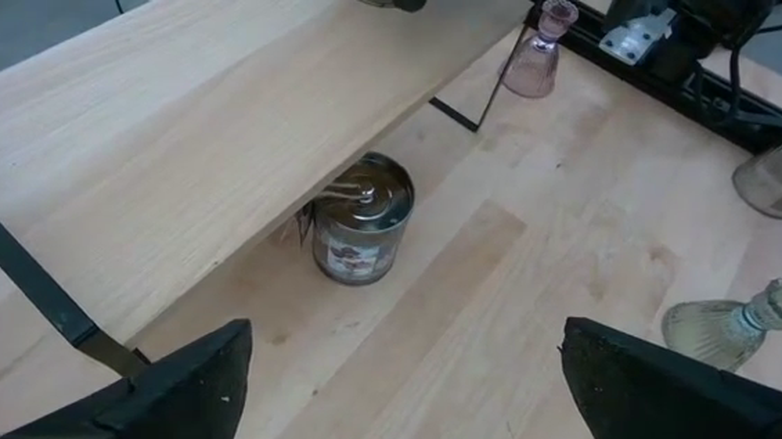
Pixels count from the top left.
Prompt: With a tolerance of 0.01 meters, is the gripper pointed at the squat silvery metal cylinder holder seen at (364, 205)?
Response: No.

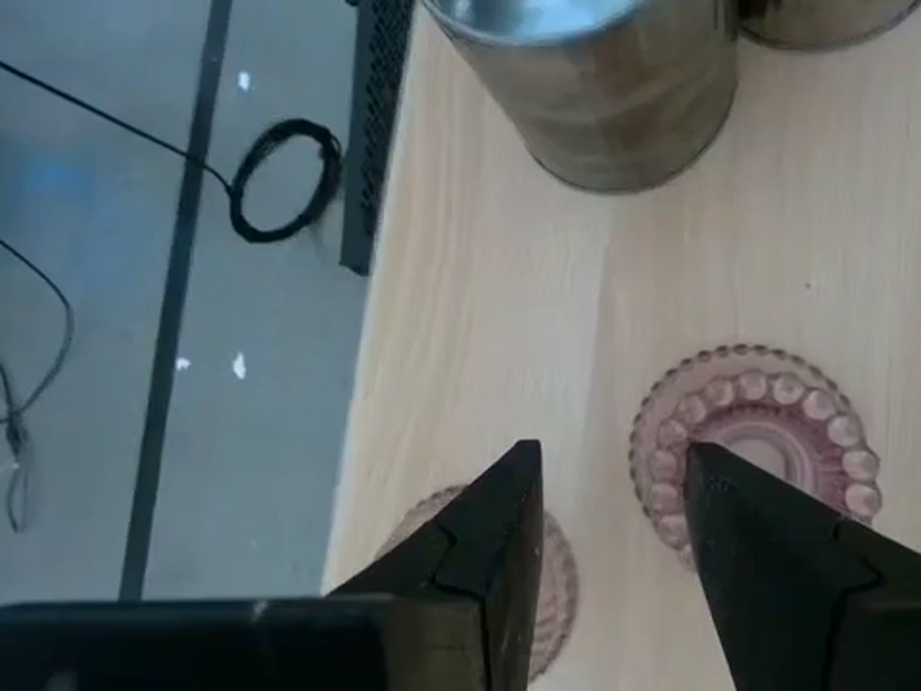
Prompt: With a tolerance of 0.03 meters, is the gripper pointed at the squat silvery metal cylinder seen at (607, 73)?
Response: No.

